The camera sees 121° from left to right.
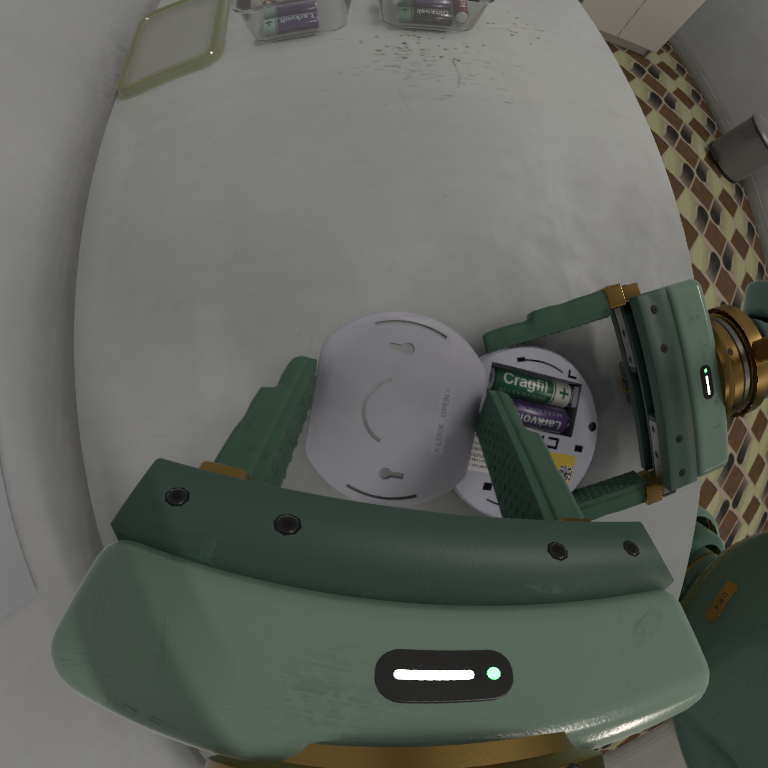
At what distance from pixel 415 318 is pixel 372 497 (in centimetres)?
7.9

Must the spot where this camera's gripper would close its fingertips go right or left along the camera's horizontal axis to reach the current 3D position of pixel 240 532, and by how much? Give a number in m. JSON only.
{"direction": "left", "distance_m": 0.030}

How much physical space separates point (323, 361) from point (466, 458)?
0.07m

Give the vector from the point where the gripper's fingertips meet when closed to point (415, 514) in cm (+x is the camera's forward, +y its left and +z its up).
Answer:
(-8.8, 0.1, -2.0)

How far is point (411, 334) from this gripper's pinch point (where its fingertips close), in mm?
26

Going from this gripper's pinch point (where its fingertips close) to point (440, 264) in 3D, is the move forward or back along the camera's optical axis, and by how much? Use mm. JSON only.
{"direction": "forward", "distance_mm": 73}

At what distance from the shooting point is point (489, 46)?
0.738ft

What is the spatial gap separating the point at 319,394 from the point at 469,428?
2.60 inches

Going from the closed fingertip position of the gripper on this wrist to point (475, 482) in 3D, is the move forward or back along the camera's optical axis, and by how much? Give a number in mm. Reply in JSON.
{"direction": "forward", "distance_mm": 32}

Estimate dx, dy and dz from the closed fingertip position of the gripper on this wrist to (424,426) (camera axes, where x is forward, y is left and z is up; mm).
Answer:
(1, -11, -14)

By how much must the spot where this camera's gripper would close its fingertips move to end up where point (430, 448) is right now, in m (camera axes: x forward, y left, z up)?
(0.002, -0.013, -0.023)

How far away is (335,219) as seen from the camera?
8.72 inches

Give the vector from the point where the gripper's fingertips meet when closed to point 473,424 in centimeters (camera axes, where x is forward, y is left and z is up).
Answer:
(0.3, -3.2, -1.3)

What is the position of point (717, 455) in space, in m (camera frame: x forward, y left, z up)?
(0.143, -0.190, -0.041)

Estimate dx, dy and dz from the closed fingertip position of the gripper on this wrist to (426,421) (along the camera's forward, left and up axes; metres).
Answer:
(0.001, -0.011, -0.011)

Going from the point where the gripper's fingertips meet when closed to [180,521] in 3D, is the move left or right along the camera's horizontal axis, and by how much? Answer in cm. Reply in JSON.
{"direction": "left", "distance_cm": 4.0}

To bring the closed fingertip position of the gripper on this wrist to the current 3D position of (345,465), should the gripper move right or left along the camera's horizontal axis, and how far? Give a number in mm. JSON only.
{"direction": "left", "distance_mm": 23}

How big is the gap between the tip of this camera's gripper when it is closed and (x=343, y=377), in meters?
0.03

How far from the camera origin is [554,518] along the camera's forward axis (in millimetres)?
86

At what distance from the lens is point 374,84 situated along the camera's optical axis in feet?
0.72
